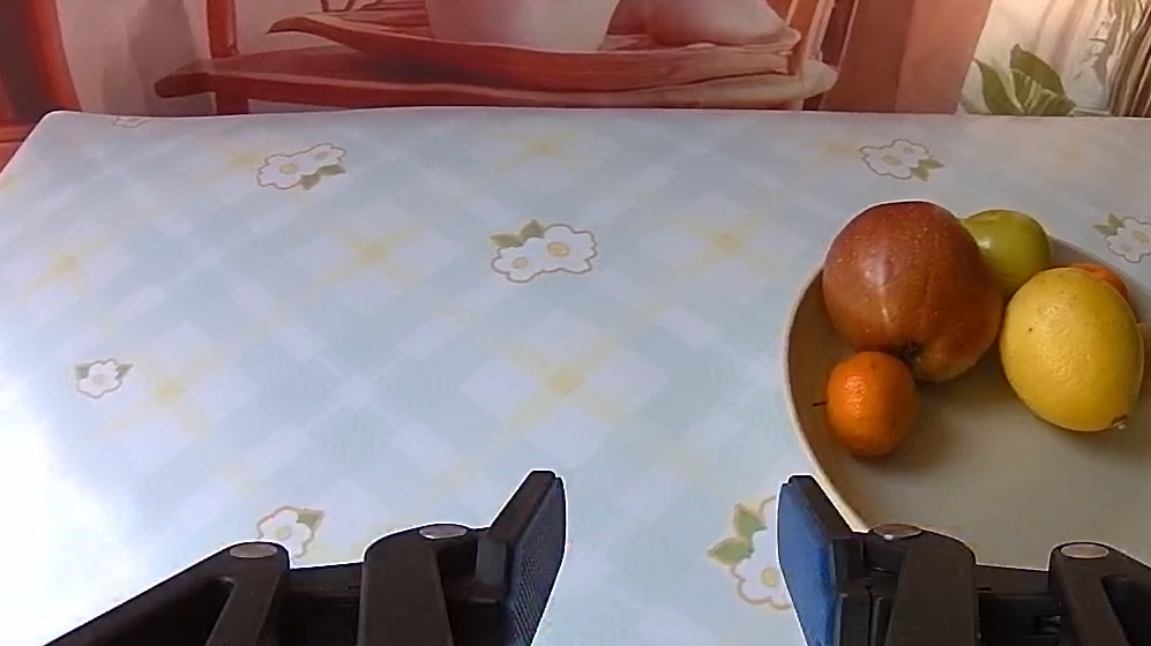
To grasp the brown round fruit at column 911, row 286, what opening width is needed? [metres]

0.069m.

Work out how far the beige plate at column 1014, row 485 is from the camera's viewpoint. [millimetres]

290mm.

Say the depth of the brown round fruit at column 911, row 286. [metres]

0.291m.

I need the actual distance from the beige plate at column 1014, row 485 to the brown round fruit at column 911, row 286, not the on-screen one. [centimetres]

8.3cm.

